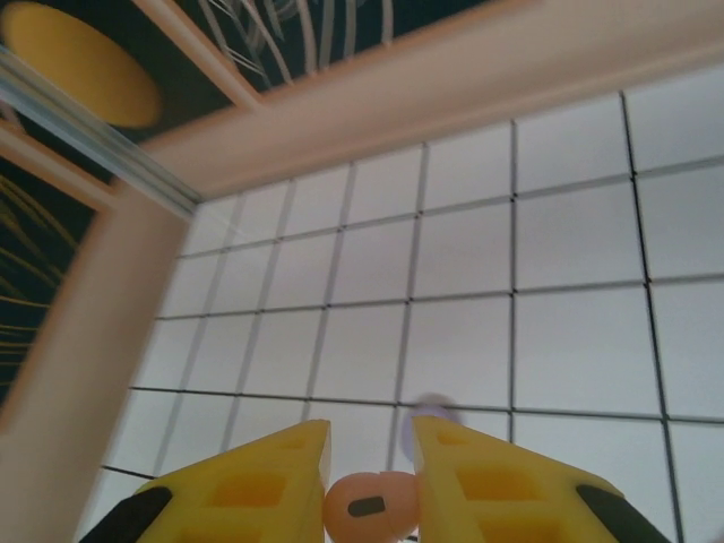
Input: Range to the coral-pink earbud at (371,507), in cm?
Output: 8.2 cm
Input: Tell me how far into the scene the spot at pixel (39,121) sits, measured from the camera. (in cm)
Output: 59.5 cm
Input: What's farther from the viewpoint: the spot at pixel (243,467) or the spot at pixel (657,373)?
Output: the spot at pixel (657,373)
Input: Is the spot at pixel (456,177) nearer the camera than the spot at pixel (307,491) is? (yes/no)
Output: no
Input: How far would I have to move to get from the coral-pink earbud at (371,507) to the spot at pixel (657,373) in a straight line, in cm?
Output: 30.3 cm
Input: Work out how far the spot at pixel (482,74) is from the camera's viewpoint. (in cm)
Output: 46.3 cm
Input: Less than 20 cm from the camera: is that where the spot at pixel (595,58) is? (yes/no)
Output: no
